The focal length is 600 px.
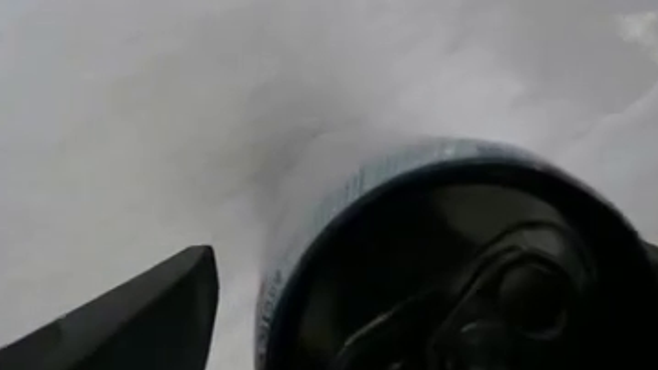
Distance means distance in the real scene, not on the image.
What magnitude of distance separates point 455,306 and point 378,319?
0.01 metres

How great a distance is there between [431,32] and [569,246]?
149 millimetres

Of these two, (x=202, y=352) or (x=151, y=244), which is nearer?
(x=202, y=352)

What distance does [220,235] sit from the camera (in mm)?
227

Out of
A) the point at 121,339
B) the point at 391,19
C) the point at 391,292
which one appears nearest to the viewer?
the point at 121,339

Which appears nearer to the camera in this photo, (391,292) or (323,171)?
(391,292)

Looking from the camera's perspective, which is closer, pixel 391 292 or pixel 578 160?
pixel 391 292

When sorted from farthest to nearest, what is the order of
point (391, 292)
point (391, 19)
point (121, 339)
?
point (391, 19) > point (391, 292) > point (121, 339)

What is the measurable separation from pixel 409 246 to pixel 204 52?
0.15 meters

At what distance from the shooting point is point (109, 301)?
8.2 cm

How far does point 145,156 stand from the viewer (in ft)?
0.72

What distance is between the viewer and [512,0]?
227mm

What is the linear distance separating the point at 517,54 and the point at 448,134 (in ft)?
0.14

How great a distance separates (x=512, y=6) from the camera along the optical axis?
0.23m

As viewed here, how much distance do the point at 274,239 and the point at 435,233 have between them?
0.14m

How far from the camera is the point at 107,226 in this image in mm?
223

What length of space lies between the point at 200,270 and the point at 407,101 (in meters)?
0.15

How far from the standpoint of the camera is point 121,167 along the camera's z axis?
0.724 ft

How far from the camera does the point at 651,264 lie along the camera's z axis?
0.09 meters

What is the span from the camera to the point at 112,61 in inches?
8.51

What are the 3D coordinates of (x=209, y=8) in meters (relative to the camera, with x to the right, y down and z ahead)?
(-0.043, -0.064, 0.217)

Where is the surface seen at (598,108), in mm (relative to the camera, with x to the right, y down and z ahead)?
(108, -31, 235)

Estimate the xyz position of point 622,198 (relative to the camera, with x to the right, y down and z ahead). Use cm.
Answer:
(12.1, 0.6, 24.0)
